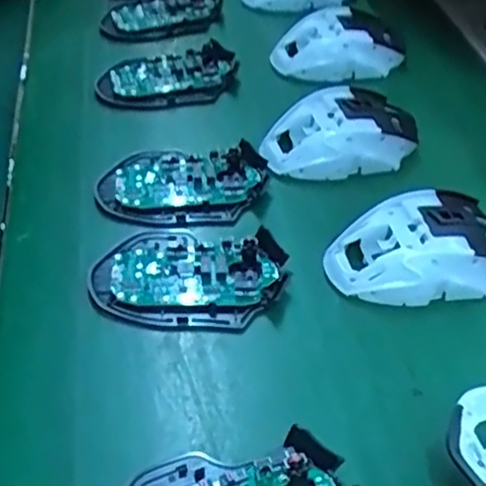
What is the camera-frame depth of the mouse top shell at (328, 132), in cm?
47.5
